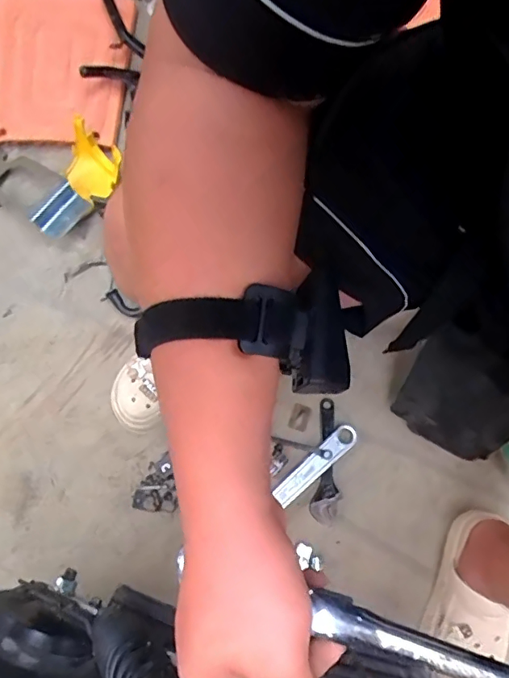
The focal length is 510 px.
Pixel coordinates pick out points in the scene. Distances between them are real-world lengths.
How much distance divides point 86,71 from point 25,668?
3.210ft

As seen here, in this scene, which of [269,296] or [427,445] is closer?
[269,296]

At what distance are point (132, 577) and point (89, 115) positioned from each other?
2.750 ft

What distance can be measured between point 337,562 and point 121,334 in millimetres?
524

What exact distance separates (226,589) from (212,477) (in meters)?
0.052

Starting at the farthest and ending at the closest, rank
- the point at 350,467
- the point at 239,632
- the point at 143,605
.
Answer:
the point at 350,467, the point at 143,605, the point at 239,632

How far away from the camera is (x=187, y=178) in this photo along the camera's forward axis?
0.262 meters

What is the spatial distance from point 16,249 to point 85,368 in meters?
0.239

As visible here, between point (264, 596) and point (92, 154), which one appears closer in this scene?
point (264, 596)

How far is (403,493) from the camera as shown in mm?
826

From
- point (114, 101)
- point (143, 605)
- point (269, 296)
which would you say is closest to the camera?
point (269, 296)

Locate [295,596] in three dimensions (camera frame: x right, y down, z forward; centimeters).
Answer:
(1.9, 11.9, 22.6)

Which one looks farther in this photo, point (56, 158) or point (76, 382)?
point (56, 158)

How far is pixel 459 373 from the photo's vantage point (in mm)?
665

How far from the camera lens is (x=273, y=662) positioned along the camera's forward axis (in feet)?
0.707

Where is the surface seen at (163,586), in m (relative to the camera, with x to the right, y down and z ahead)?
(-0.136, 0.370, 0.722)

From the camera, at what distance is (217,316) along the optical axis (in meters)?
0.255

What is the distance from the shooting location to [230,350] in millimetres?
252

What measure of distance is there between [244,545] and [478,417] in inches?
22.65

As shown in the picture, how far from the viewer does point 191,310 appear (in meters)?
0.255

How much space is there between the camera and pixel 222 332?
0.255m

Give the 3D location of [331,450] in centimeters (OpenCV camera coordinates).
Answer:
(12.4, 18.1, 81.3)

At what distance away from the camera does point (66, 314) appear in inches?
34.05
